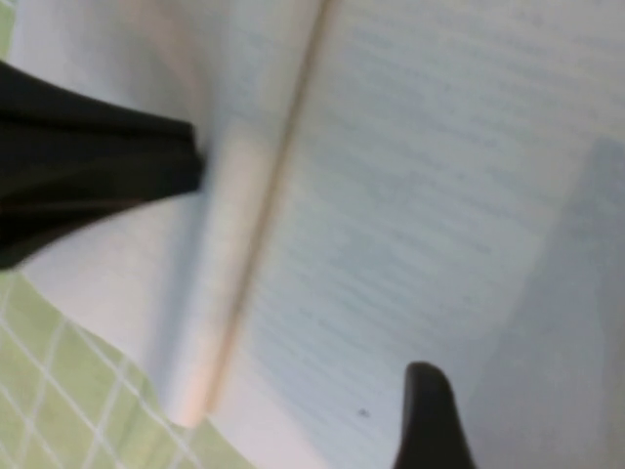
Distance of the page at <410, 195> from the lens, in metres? 0.175 metres
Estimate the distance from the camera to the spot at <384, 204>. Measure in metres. 0.179 metres
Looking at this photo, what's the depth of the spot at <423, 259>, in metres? 0.174 metres
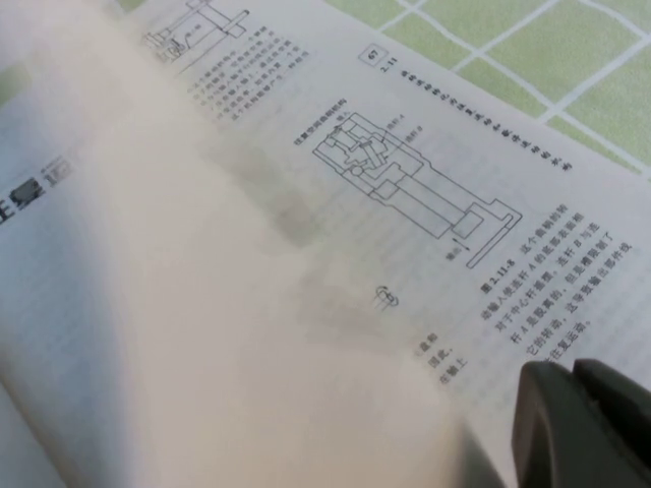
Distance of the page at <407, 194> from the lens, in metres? 0.215 metres
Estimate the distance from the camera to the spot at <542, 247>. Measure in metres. 0.197 metres
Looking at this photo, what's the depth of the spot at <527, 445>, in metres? 0.106 metres
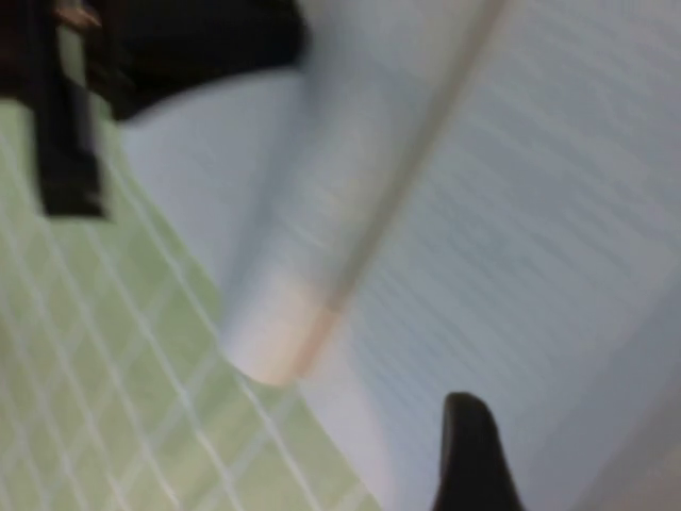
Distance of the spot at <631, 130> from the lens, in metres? 0.177 metres
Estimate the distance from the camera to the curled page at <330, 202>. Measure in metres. 0.223 metres
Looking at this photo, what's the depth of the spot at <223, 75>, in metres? 0.233 metres
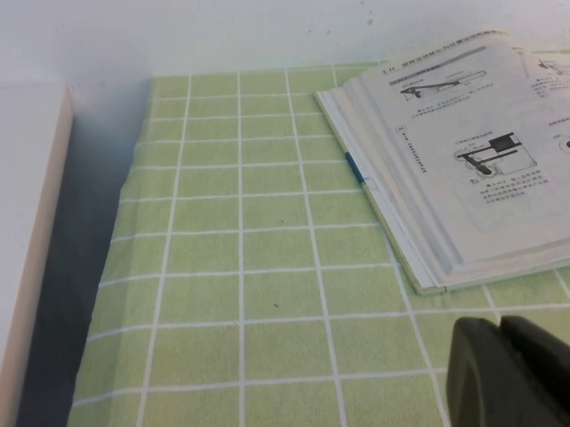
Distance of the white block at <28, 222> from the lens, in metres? 0.391 metres
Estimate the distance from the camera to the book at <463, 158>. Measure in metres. 0.412 metres
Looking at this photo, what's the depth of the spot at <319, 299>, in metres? 0.326 metres
